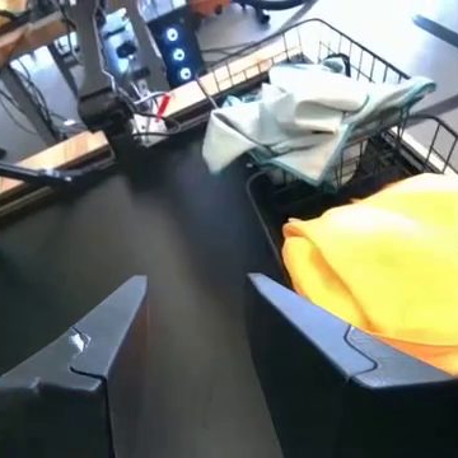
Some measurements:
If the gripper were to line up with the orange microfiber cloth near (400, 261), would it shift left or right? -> right
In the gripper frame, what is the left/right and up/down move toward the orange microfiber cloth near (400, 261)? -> right: 18.5cm, then down: 9.3cm
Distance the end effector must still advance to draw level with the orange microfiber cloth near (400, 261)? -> around 22.1cm
